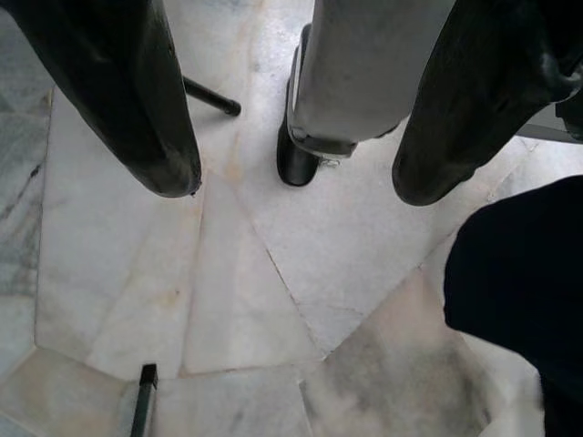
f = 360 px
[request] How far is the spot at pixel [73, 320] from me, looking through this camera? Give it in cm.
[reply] From the viewpoint of this photo, the spot at pixel [73, 320] is 57.9cm away.
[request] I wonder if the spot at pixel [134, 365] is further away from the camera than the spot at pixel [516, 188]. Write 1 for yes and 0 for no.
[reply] 0
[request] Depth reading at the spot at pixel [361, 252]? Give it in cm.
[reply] Relative to the camera, the spot at pixel [361, 252] sits at a depth of 63.3cm.
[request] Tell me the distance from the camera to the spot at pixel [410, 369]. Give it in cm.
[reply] From the lens, the spot at pixel [410, 369] is about 63.6cm away.
